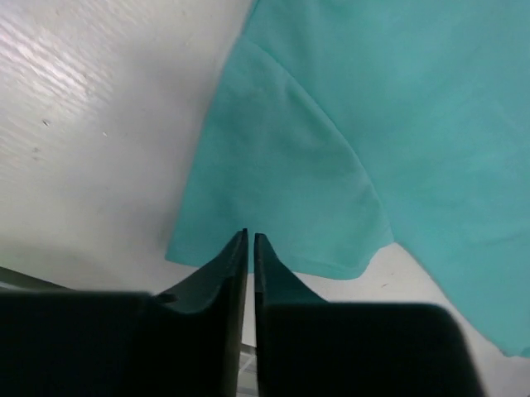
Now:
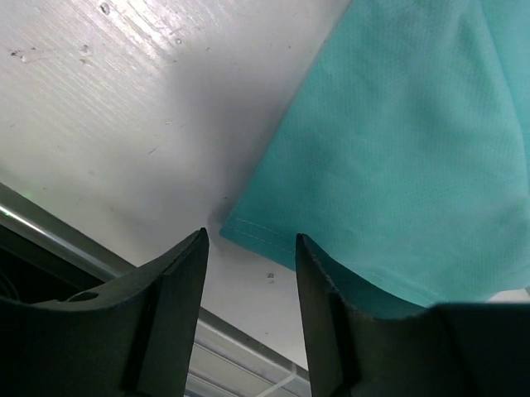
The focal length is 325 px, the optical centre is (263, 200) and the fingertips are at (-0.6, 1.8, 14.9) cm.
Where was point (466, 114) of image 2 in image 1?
[312, 140]
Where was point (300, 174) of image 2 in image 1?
[213, 202]
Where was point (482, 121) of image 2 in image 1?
[323, 142]
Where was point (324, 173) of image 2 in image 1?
[230, 197]
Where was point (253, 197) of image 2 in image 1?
[183, 226]
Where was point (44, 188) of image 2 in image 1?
[16, 256]
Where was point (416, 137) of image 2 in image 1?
[284, 159]
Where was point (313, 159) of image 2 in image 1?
[220, 189]
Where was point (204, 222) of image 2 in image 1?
[148, 252]
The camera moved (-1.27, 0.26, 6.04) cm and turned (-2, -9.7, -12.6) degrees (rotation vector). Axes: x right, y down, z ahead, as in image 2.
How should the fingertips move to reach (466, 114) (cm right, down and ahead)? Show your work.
In image 1: (312, 140)
Lens distortion: small
Corrected for the turn = (312, 140) rotated by (2, 9.7, 12.6) degrees = (385, 144)
Parallax in x = 385 − 466 = -81 px
Pixels from centre = 385 − 263 = 122 px
Depth = (focal length × move right − pixels from centre × move ahead) / parallax = (325 × (-1.27) − 122 × 6.04) / (-81) = (-412.75 − 736.88) / (-81) = -1149.63 / (-81) = 14.2 cm
Right of the camera = (x − centre x) × depth / focal length = (466 − 263) × 14.2 / 325 = 8.9 cm
Down from the camera = (y − centre y) × depth / focal length = (114 − 200) × 14.2 / 325 = -3.8 cm
Offset = (right, down, depth) − fingertips = (8.9, -3.8, 14.2) − (-0.6, 1.8, 14.9) = (9.5, -5.6, -0.7) cm
Between the fingers? no
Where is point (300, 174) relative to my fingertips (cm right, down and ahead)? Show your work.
In image 1: (213, 202)
Lens distortion: small
Corrected for the turn = (213, 202) rotated by (2, 9.7, 12.6) degrees = (270, 186)
Parallax in x = 270 − 300 = -30 px
Pixels from centre = 270 − 263 = 7 px
Depth = (focal length × move right − pixels from centre × move ahead) / parallax = (325 × (-1.27) − 7 × 6.04) / (-30) = (-412.75 − 42.28) / (-30) = -455.03 / (-30) = 15.2 cm
Right of the camera = (x − centre x) × depth / focal length = (300 − 263) × 15.2 / 325 = 1.7 cm
Down from the camera = (y − centre y) × depth / focal length = (174 − 200) × 15.2 / 325 = -1.2 cm
Offset = (right, down, depth) − fingertips = (1.7, -1.2, 15.2) − (-0.6, 1.8, 14.9) = (2.3, -3.0, 0.3) cm
Between the fingers? no
